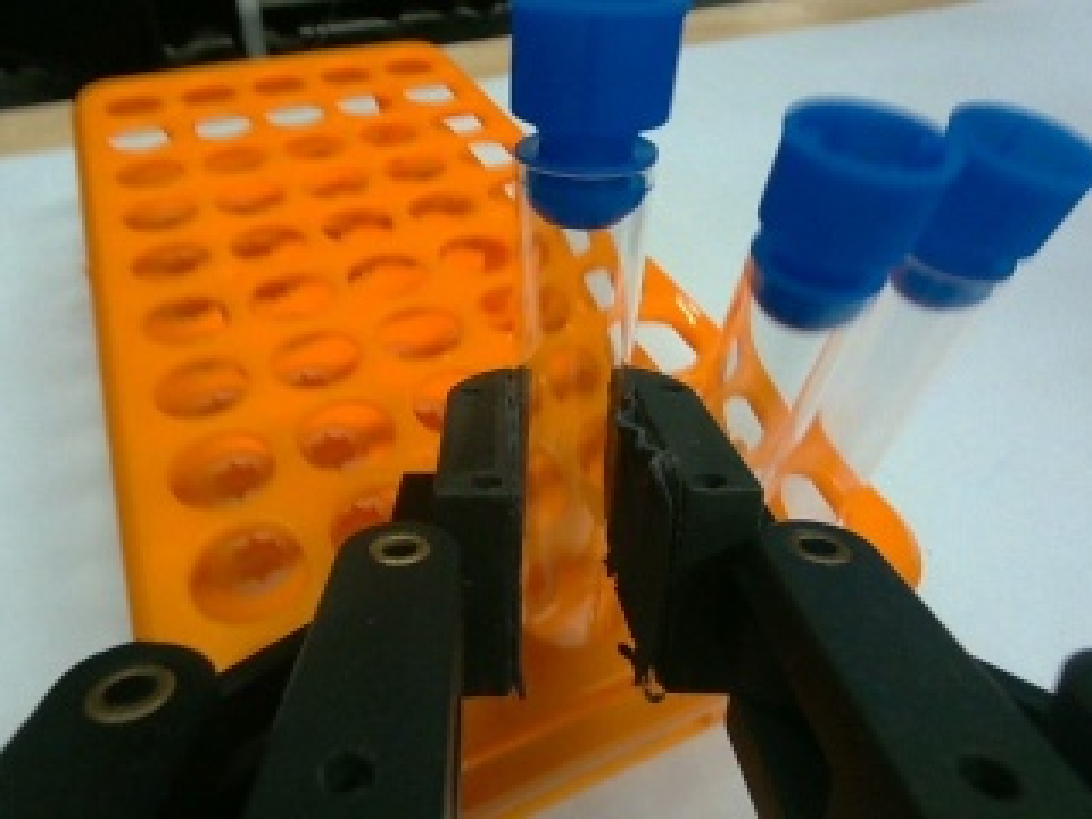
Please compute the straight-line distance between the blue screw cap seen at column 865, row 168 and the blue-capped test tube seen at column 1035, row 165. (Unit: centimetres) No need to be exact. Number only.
3

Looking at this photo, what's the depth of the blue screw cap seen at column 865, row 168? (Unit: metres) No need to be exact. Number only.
0.07

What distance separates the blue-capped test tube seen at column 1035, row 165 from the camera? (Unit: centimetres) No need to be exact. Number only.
8

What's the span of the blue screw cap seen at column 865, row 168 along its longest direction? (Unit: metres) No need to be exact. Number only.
0.02

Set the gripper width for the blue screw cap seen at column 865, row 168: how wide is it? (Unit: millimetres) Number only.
14

